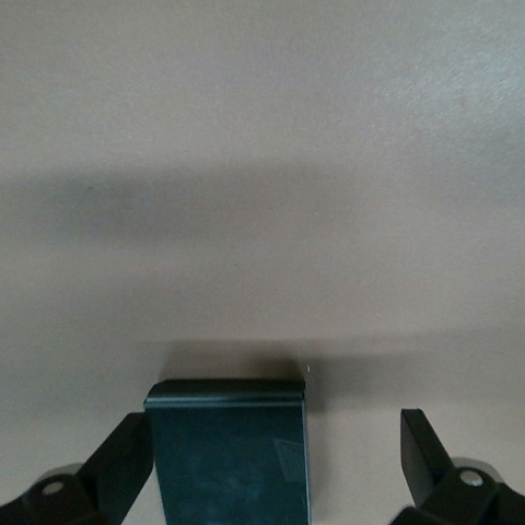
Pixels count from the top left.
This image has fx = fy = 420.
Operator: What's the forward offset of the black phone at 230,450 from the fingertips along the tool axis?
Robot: 22 millimeters
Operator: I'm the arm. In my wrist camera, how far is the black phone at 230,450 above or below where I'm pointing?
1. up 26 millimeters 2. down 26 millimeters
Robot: 2.
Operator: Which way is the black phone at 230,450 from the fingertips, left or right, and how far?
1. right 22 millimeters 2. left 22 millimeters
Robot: 2.
